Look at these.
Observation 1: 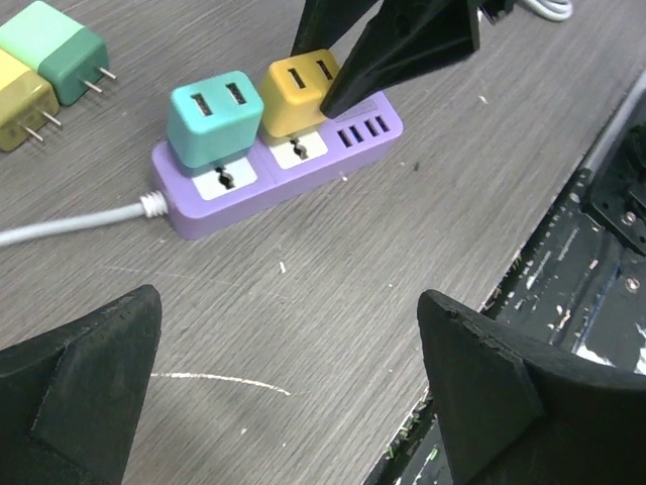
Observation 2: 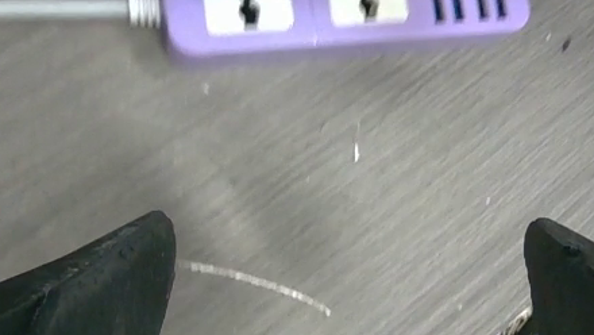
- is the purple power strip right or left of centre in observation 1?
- Left
